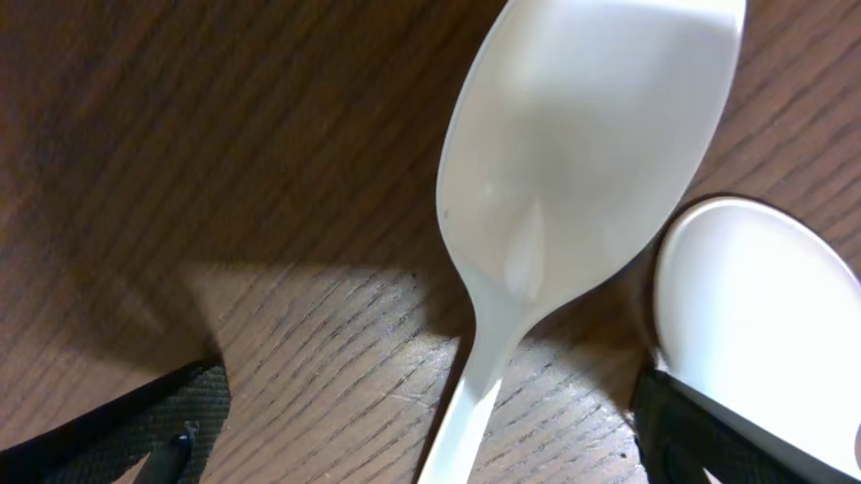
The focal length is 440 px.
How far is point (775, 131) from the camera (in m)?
0.071
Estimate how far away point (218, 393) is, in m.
0.095
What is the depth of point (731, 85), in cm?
6.8
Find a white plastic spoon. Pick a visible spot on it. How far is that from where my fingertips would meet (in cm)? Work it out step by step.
Where the fingertips would meet: pixel (425, 400), depth ≈ 9.5 cm
White plastic spoon: pixel (596, 88), depth ≈ 6.8 cm
Ahead = object depth − fingertip depth = 6.8 − 9.5 = -2.7 cm
Right of the fingertips ≈ 2.7 cm
Down from the fingertips ≈ -5.9 cm
Total distance = √(ahead² + right² + down²) = √((-2.7)² + 2.7² + (-5.9)²) = 7.0 cm
